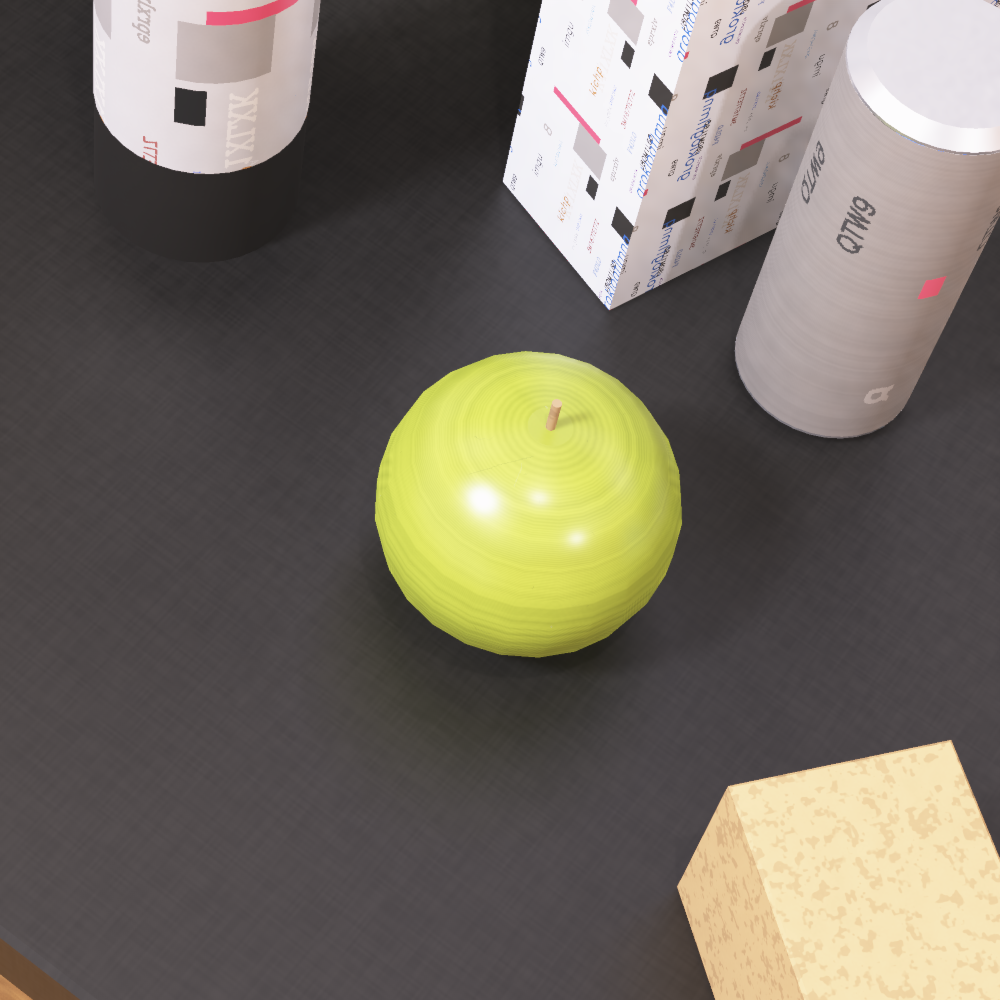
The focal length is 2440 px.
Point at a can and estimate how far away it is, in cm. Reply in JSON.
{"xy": [879, 220], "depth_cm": 61.5}
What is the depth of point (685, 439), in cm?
69.2
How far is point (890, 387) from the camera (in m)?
0.68
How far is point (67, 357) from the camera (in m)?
0.68
